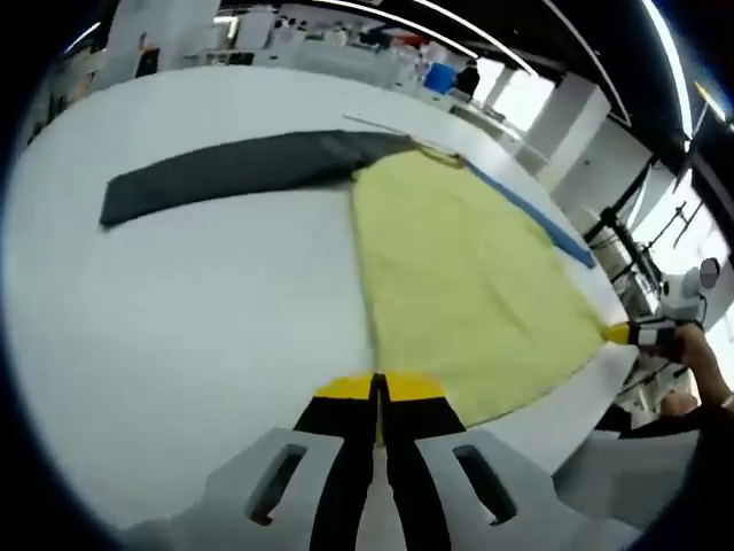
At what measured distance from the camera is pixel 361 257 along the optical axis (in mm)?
189

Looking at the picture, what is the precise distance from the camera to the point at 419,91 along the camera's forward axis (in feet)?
6.123

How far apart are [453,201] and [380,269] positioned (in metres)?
0.176

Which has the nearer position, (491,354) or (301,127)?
(491,354)

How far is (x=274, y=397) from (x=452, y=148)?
22.51 inches

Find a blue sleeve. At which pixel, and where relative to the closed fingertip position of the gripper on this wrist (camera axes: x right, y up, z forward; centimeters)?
(561, 238), offset (40.3, 12.2, 29.1)

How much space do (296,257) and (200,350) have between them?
94 millimetres

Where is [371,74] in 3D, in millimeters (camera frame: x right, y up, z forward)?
(-27, 913, 859)

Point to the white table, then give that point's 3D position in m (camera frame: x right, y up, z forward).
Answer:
[172,321], at (-0.125, -0.031, 0.108)

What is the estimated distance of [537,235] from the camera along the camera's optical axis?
345mm

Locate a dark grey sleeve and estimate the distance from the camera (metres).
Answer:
[241,172], 0.205 metres

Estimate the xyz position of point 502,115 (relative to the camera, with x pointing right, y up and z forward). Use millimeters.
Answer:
(2428, 2997, 3527)

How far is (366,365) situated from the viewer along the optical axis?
0.139 metres

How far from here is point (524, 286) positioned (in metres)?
0.245

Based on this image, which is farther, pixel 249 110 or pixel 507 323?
pixel 249 110

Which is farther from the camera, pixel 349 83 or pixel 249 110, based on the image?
pixel 349 83

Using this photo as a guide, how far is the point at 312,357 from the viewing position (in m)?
0.131

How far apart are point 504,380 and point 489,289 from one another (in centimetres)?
8.9

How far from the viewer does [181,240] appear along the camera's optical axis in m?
0.140

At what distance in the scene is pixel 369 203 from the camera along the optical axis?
0.234m
